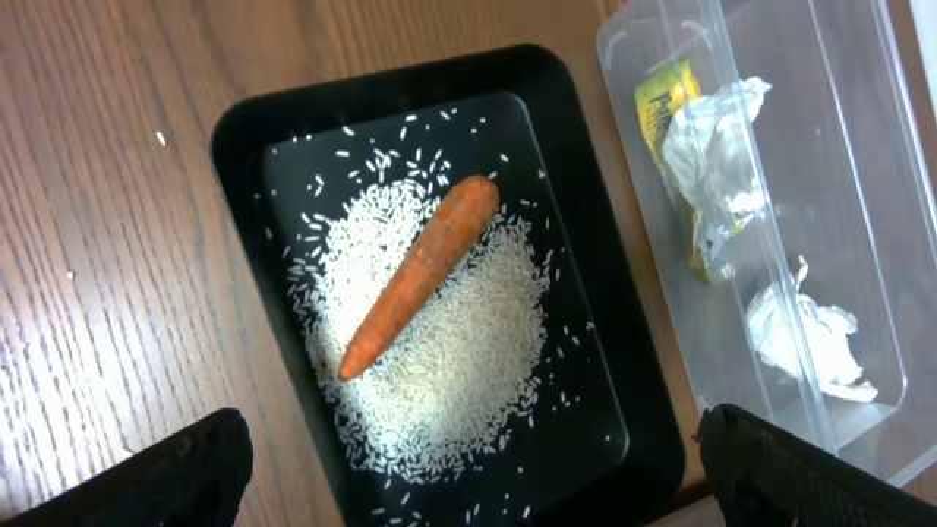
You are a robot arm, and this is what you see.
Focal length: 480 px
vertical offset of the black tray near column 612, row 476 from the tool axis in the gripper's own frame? 18.1 cm down.
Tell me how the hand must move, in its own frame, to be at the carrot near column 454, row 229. 0.9 cm left, 2.1 cm down, 16.0 cm forward.
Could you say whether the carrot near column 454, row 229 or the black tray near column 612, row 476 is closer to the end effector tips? The carrot.
